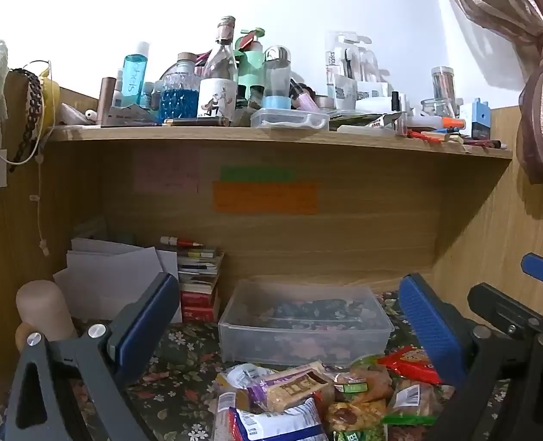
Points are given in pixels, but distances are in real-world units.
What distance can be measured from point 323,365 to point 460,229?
0.404 m

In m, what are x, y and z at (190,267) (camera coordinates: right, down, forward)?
(-0.139, 0.081, 0.435)

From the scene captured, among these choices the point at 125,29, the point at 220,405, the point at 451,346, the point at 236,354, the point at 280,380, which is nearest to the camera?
the point at 451,346

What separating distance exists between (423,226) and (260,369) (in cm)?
48.1

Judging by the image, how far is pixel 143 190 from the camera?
501 millimetres

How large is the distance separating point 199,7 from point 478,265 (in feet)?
2.675

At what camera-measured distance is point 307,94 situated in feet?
1.287

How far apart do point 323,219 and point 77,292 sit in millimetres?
496

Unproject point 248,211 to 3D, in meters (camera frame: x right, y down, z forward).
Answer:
(-0.046, -0.018, 0.526)

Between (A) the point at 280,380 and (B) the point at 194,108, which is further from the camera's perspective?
(B) the point at 194,108

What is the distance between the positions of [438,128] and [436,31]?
1.327 ft

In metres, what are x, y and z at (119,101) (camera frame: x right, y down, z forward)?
(-0.238, -0.177, 0.328)

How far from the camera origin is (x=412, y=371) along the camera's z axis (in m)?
0.259

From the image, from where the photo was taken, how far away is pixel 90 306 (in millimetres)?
359

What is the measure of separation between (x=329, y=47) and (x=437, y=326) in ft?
1.678

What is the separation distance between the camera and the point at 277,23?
45.4 centimetres

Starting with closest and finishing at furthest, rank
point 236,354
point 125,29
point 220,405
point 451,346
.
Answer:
point 451,346
point 220,405
point 236,354
point 125,29

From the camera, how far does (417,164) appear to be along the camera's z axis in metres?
0.520

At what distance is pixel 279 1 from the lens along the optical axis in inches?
17.27

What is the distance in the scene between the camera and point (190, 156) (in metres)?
0.493

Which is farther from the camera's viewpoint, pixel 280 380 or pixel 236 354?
pixel 236 354

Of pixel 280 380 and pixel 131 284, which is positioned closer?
pixel 280 380

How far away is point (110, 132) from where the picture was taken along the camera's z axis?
27.2 centimetres
